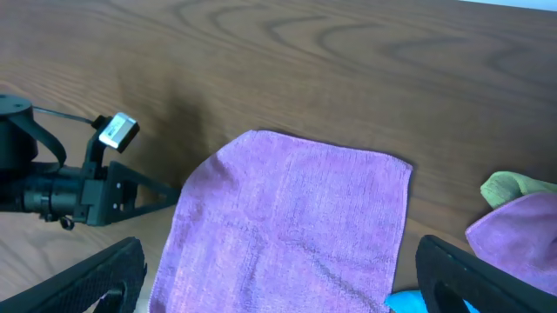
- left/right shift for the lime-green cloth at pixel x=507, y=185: Right 26.0 centimetres.
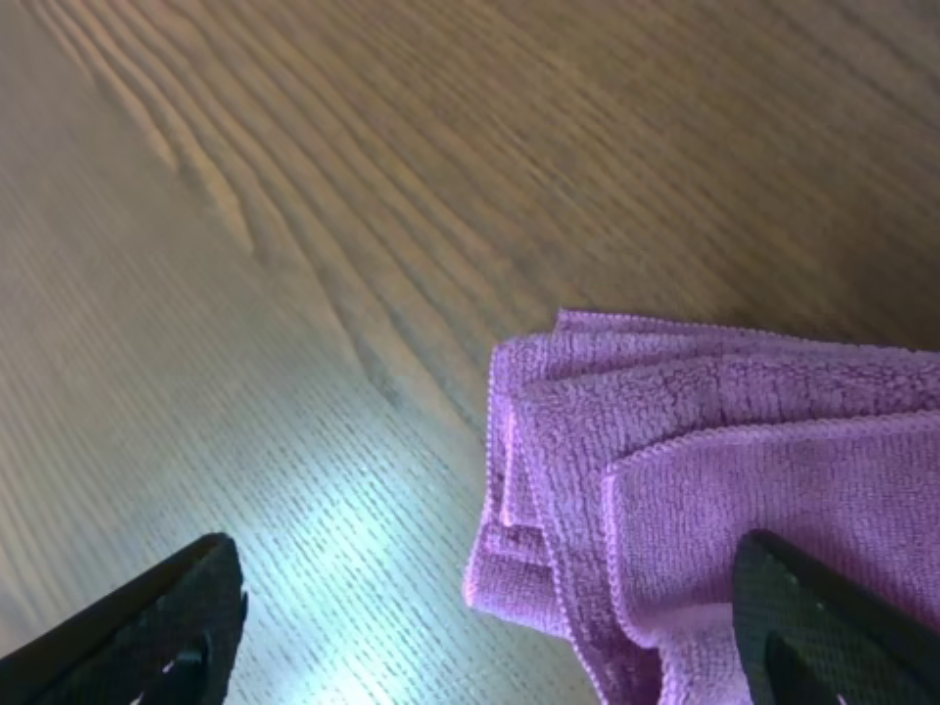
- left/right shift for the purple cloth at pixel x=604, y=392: Right 3.4 centimetres.
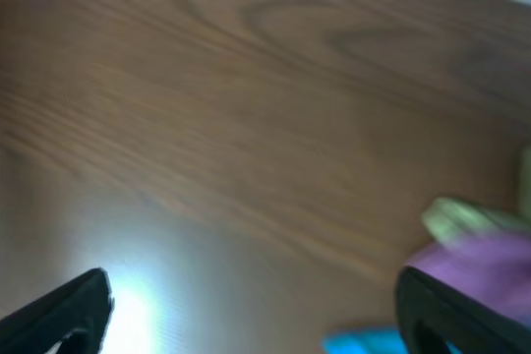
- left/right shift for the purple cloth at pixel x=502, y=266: Right 24.3 centimetres.
